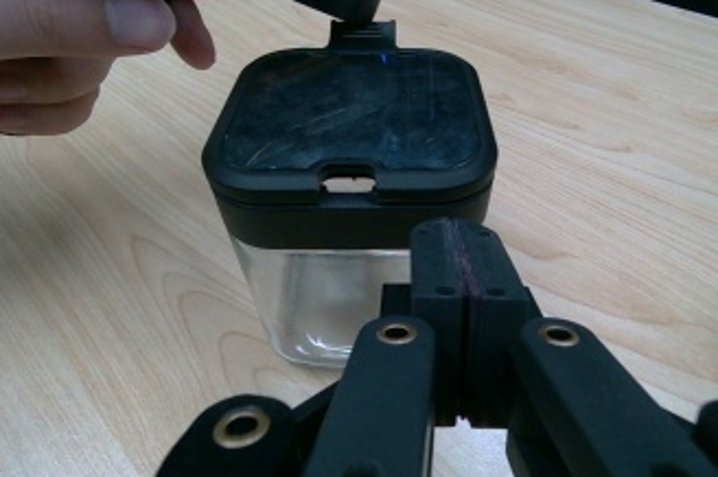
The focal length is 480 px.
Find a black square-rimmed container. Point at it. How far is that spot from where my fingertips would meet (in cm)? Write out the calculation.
Where the fingertips would meet: pixel (448, 270), depth ≈ 11.2 cm
Black square-rimmed container: pixel (349, 154), depth ≈ 11.5 cm
Ahead = object depth - fingertip depth = 11.5 - 11.2 = 0.3 cm
Right of the fingertips ≈ -2.4 cm
Down from the fingertips ≈ -2.8 cm
Total distance = sqrt(ahead^2 + right^2 + down^2) = sqrt(0.3^2 + (-2.4)^2 + (-2.8)^2) = 3.7 cm
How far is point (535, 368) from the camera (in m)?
0.067
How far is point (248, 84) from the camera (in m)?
0.138
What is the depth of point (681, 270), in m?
0.207
